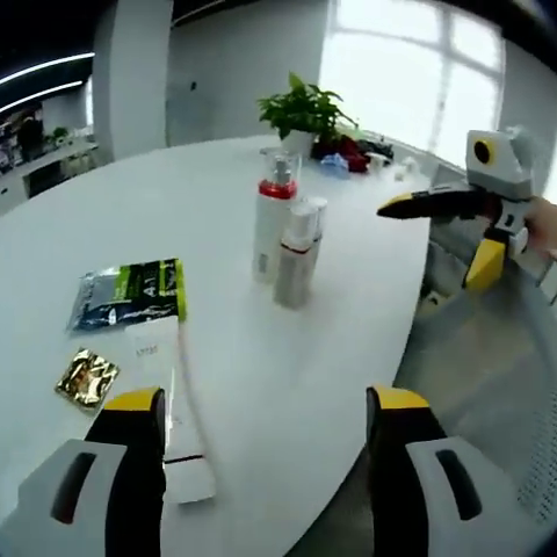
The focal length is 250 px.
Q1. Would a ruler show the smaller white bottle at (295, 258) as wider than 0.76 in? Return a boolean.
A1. True

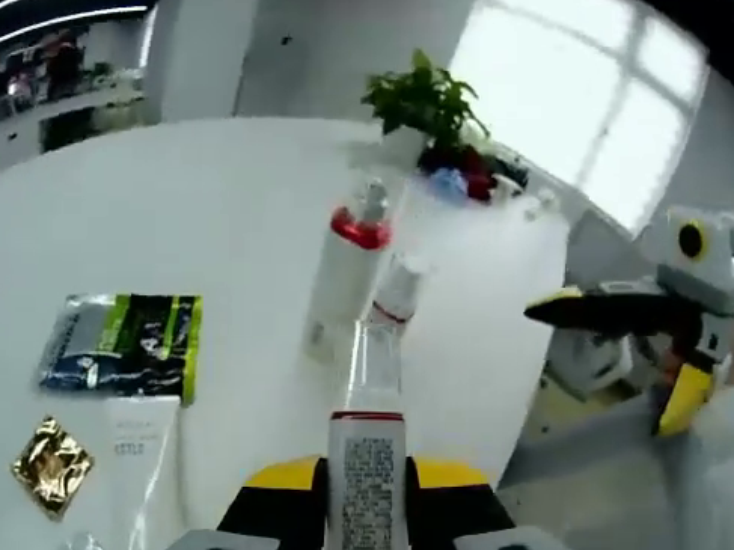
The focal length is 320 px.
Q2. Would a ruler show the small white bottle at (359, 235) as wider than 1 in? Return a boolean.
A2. True

